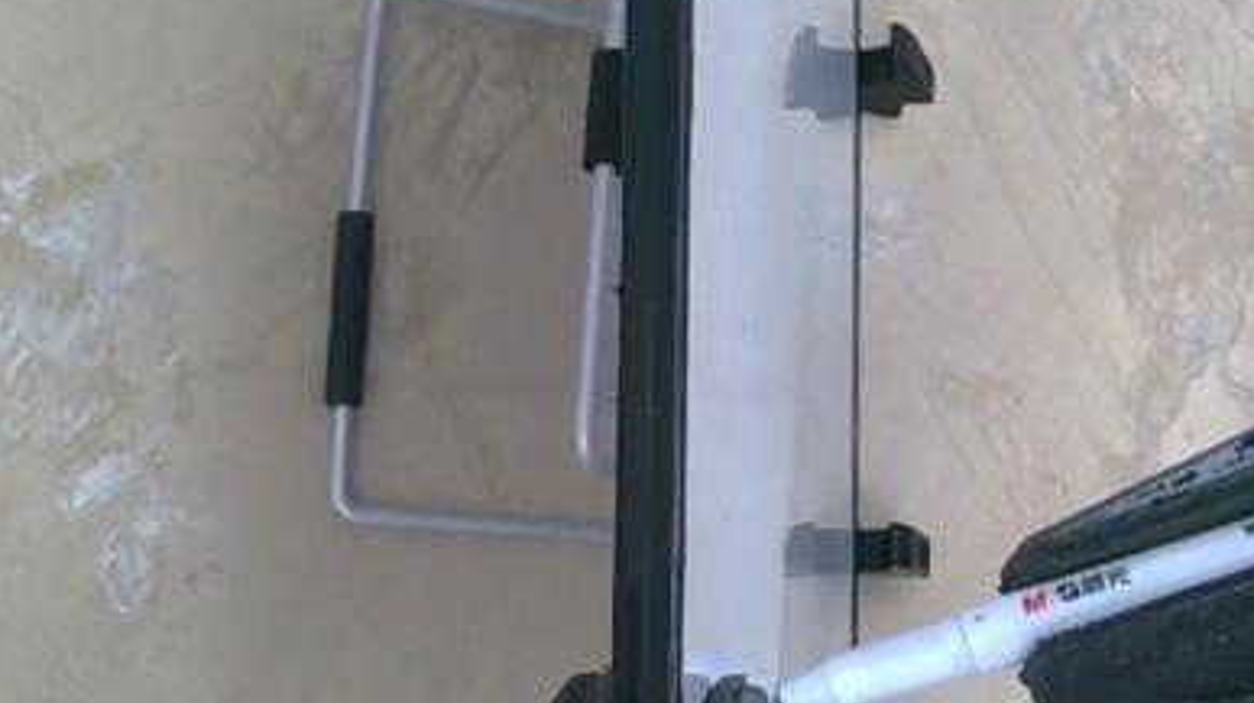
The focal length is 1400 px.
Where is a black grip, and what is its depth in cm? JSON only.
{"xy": [348, 309], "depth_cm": 37.4}
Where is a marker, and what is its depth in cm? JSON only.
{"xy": [986, 639], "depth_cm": 19.5}
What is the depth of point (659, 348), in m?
0.120
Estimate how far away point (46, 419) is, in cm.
34.4
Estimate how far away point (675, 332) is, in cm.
12.0
